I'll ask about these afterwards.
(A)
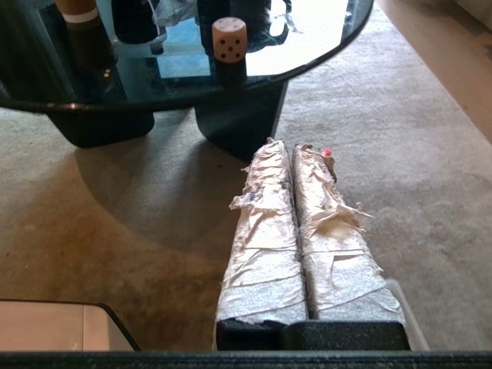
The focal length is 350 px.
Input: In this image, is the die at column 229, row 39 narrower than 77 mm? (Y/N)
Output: Y.
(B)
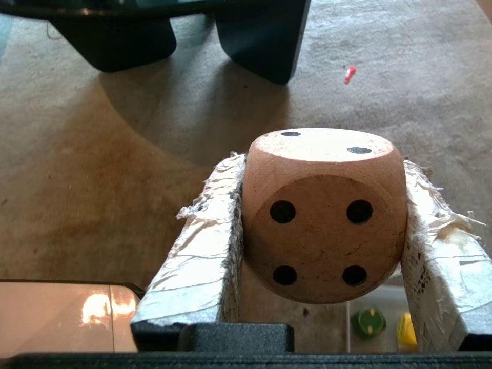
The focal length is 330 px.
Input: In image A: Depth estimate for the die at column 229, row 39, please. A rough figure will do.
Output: 504 mm.
